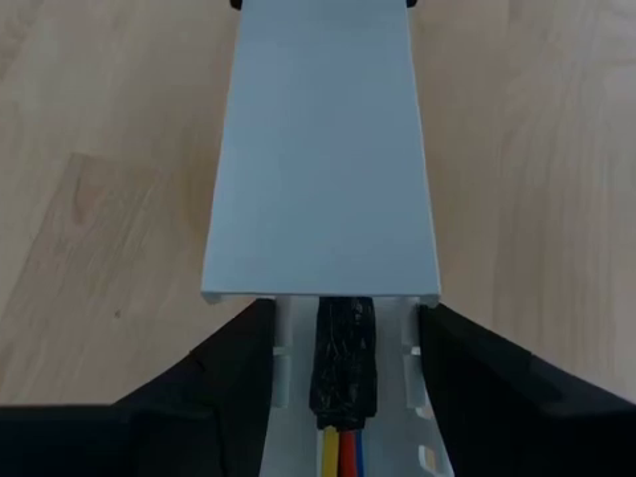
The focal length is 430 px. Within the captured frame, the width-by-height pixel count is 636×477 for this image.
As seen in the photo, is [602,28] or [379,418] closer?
[379,418]

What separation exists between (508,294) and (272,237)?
0.354ft

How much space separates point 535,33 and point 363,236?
0.563 ft

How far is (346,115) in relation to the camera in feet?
0.332

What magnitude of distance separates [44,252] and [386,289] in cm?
13.7

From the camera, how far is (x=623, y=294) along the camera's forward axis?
161 mm

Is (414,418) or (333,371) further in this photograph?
(414,418)

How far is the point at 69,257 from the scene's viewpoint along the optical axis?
0.157 m

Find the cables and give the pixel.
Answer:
(345, 444)

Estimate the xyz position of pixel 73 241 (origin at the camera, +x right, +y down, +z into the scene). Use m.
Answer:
(-0.092, 0.001, 0.159)

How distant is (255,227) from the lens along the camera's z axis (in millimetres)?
88

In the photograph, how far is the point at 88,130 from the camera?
174mm

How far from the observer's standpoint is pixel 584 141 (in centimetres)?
18.2

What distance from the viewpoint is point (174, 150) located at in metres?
0.173

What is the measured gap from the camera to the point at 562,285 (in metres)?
0.161

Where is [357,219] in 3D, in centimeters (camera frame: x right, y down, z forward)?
(0.8, -0.4, 9.0)

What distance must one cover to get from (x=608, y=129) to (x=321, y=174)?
0.154 metres

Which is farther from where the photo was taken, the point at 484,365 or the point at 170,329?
the point at 170,329
